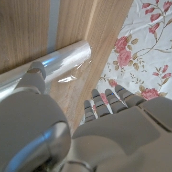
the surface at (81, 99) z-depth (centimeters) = 48.7
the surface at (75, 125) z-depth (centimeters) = 63.9
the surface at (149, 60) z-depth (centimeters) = 34.4
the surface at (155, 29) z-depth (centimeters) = 31.2
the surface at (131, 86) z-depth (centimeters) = 40.8
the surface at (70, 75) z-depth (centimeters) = 32.0
